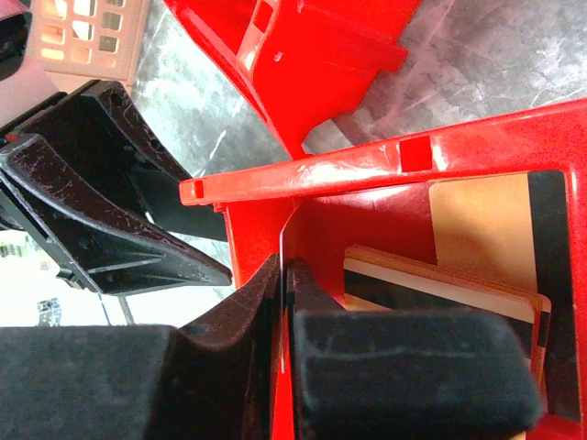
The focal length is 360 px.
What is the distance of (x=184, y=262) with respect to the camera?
20.0 cm

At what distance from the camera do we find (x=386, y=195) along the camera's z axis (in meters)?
0.164

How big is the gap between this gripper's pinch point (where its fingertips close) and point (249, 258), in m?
0.048

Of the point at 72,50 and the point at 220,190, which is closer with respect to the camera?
the point at 220,190

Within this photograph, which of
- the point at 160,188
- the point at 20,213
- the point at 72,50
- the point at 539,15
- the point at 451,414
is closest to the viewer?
the point at 451,414

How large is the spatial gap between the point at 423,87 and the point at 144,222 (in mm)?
152

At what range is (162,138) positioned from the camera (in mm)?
327

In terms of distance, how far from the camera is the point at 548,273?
0.121 meters

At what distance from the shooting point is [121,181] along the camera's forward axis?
22.1cm

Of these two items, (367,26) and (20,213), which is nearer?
(367,26)

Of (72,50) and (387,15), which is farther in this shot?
(72,50)

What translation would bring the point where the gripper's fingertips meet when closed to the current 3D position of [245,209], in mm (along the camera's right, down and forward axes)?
(-25, -21, 35)

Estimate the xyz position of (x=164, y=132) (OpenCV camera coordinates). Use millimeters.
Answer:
(-122, -76, 322)

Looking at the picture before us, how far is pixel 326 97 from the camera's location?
0.493ft

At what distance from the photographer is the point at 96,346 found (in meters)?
0.033

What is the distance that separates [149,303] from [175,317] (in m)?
0.067

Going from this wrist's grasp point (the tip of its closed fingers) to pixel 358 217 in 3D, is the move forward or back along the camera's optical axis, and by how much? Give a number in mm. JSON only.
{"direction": "forward", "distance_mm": 27}

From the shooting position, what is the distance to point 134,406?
0.029 m

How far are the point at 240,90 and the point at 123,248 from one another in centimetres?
10.9

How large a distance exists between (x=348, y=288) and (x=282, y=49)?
115mm

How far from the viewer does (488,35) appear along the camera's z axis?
133mm

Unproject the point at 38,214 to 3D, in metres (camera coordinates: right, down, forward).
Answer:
(-0.122, -0.001, 0.166)

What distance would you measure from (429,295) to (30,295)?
127.7 centimetres

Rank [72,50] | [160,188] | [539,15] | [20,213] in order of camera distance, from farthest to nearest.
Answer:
1. [72,50]
2. [160,188]
3. [20,213]
4. [539,15]

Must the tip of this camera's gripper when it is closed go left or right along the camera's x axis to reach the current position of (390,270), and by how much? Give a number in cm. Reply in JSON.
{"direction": "right", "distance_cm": 4.2}

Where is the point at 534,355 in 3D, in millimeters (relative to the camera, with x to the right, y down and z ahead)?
(78, 46, 119)
